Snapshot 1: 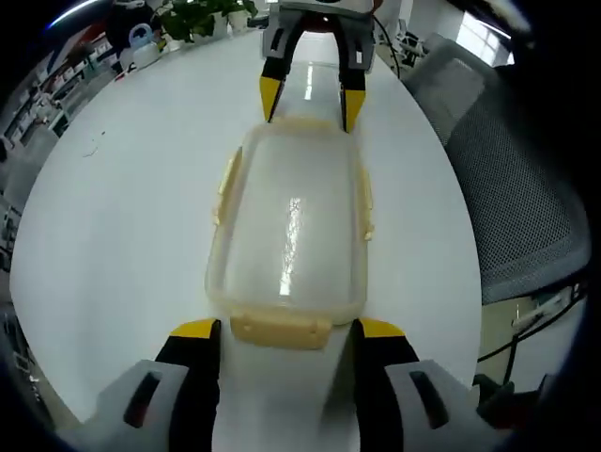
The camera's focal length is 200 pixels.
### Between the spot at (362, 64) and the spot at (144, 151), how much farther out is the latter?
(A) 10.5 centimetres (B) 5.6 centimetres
(B) 5.6 centimetres

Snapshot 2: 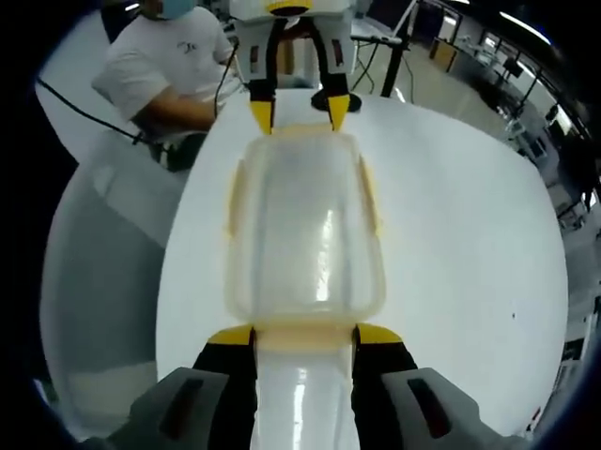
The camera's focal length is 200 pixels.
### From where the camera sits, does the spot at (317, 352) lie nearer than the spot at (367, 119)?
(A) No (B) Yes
(B) Yes

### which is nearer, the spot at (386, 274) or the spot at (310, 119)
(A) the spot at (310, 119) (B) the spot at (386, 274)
(B) the spot at (386, 274)

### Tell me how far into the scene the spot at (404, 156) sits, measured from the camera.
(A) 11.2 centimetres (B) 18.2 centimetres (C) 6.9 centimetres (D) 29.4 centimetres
(D) 29.4 centimetres

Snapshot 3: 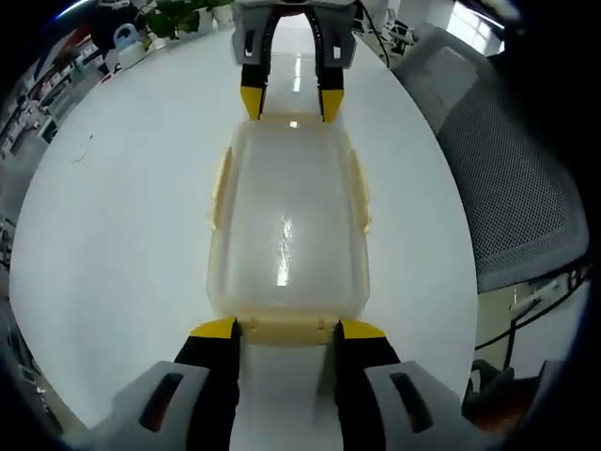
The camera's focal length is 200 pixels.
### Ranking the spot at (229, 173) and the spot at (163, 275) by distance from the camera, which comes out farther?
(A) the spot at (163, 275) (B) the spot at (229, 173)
(B) the spot at (229, 173)

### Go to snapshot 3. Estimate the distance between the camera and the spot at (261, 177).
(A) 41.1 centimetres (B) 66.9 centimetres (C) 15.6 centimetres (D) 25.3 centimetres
(C) 15.6 centimetres

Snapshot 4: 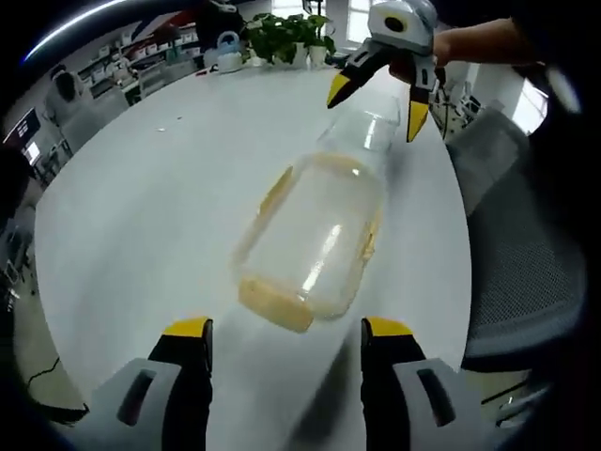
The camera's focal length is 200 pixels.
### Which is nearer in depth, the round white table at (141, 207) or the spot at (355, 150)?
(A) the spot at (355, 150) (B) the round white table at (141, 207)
(B) the round white table at (141, 207)

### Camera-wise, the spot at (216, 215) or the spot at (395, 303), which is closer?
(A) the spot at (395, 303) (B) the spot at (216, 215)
(A) the spot at (395, 303)

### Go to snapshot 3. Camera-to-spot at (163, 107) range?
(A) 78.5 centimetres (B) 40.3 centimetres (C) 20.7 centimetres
(C) 20.7 centimetres

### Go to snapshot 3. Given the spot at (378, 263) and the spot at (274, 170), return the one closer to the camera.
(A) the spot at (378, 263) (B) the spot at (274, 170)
(A) the spot at (378, 263)

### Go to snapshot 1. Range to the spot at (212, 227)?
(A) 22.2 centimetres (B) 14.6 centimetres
(B) 14.6 centimetres

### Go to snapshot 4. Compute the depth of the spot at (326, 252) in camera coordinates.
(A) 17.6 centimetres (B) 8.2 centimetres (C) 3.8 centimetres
(A) 17.6 centimetres

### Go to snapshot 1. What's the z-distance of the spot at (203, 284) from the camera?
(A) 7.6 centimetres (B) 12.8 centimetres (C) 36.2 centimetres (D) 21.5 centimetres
(B) 12.8 centimetres

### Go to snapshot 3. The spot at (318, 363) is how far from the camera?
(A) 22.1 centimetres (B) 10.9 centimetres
(B) 10.9 centimetres

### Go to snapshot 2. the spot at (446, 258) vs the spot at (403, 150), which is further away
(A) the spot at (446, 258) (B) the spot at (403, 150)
(B) the spot at (403, 150)

